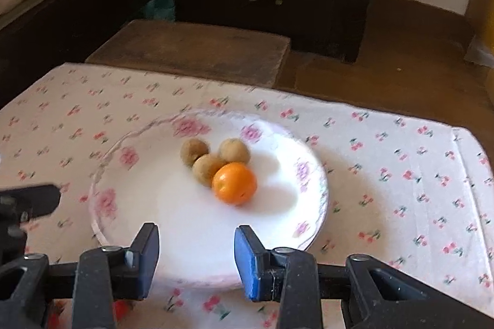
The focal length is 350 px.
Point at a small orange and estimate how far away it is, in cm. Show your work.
Position in the image: (235, 184)
Edge pixels: (219, 169), (249, 199)
Apparent size = sqrt((249 - 219)^2 + (199 - 169)^2) = 42 px
Actual size: about 3.3 cm
Depth = focal length * actual size / apparent size = 350 * 3.3 / 42 = 27.5 cm
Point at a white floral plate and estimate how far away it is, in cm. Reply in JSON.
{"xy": [140, 181], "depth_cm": 30.4}
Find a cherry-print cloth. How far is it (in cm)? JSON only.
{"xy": [413, 198], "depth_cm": 27.6}
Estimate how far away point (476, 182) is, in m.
0.276
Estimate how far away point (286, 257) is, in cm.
9.4
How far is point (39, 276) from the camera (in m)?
0.076
